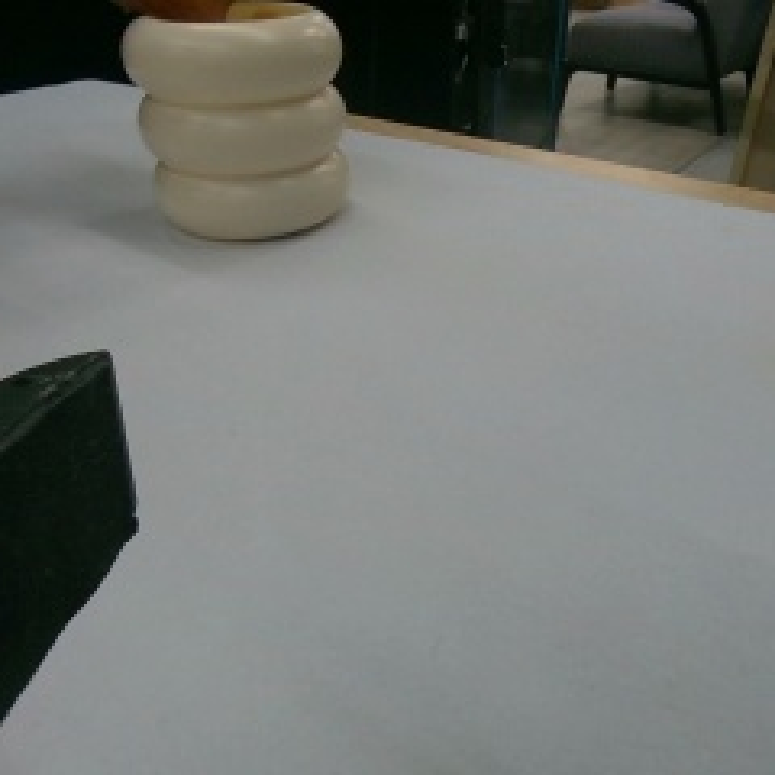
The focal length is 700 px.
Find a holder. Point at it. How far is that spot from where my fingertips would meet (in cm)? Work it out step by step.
Where the fingertips would meet: at (480, 428), depth ≈ 11.2 cm
Holder: at (240, 130), depth ≈ 32.0 cm
Forward = object depth − fingertip depth = 32.0 − 11.2 = 20.8 cm
Right of the fingertips ≈ -9.3 cm
Down from the fingertips ≈ -12.4 cm
Straight-line distance = √(forward² + right² + down²) = √(20.8² + (-9.3)² + (-12.4)²) = 25.9 cm
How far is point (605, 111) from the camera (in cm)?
345.3
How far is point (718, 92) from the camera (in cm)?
308.8
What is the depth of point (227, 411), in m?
0.239
